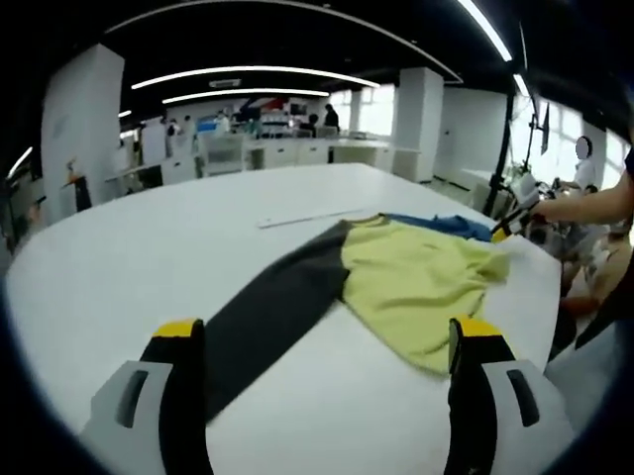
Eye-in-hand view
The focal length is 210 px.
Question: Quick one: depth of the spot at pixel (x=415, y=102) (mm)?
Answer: 3348

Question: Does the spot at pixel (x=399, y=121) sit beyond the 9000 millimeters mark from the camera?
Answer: No.

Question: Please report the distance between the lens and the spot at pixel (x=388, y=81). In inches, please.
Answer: 161.6

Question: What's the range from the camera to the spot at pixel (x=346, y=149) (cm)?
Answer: 279.5

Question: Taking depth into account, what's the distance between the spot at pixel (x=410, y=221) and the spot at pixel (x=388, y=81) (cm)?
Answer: 541.6

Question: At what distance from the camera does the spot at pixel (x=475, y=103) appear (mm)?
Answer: 2906

